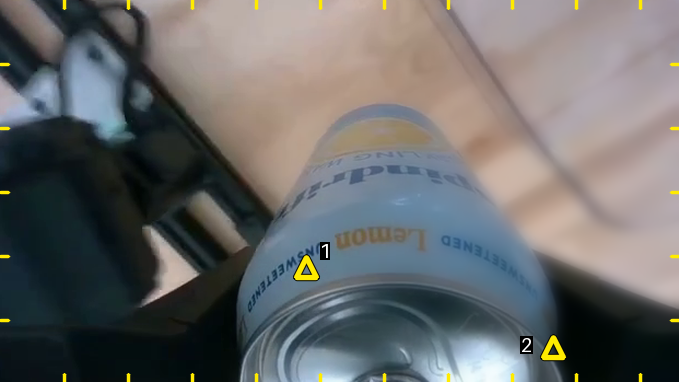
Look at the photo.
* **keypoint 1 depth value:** 0.060m.
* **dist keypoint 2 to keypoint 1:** 0.045m.
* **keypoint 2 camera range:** 0.060m.
